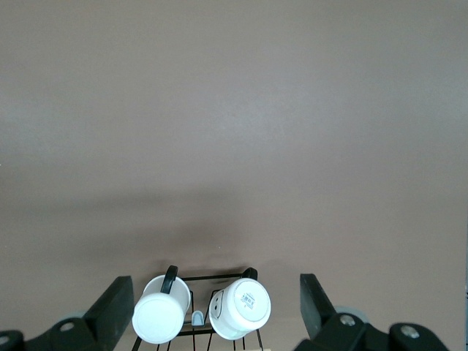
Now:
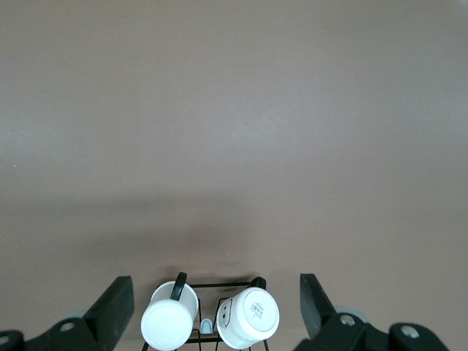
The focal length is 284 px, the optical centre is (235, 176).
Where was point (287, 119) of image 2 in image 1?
[275, 109]
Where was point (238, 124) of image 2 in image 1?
[225, 115]
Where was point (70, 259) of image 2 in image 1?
[61, 256]
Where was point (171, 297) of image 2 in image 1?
[161, 290]
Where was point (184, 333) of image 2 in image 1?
[176, 325]
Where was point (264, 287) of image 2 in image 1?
[255, 277]
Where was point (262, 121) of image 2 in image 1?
[249, 111]
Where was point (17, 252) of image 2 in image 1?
[7, 251]
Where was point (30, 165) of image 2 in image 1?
[16, 163]
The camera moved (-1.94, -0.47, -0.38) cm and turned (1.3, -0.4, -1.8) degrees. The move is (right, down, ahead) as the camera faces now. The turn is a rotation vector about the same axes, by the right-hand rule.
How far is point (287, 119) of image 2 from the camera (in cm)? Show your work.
Match in image 1: (275, 109)
Lens distortion: small
With the camera's turn undone = (275, 109) rotated by (-1.3, 0.4, 1.8) degrees = (279, 117)
Parallax in x = 279 - 287 = -8 px, too small to triangulate
Estimated depth ≈ 60.5 cm
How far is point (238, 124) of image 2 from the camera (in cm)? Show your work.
Match in image 1: (225, 115)
Lens distortion: small
With the camera's turn undone = (225, 115) rotated by (-1.3, 0.4, 1.8) degrees = (229, 121)
Parallax in x = 229 - 238 = -9 px, too small to triangulate
Estimated depth ≈ 60.0 cm
